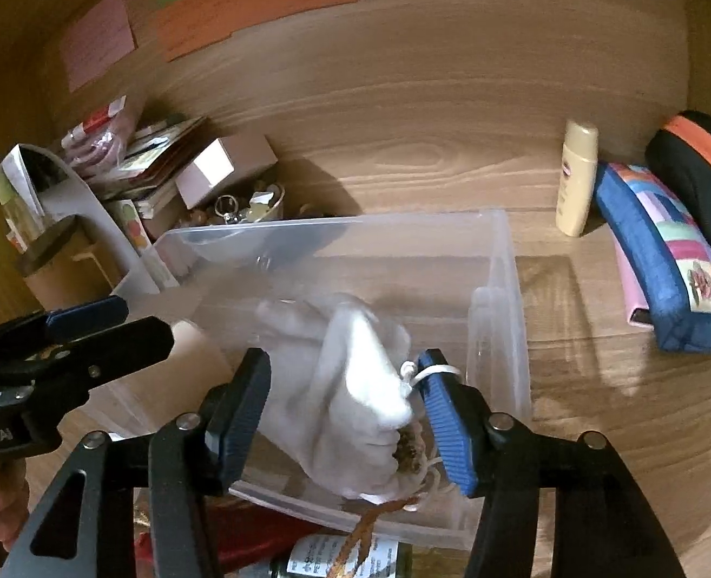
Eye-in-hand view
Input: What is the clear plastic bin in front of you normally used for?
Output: It is normally used for storing and organising things.
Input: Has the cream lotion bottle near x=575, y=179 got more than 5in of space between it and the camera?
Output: yes
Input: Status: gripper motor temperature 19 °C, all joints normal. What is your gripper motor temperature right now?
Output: My gripper motor temperature is 19 °C.
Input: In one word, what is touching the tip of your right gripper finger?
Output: String
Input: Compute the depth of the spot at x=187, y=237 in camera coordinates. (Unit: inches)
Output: 9.5in
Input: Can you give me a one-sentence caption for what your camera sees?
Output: A robot gripper reaches over a clear plastic bin with pale fabric inside, on a cluttered wooden shelf.
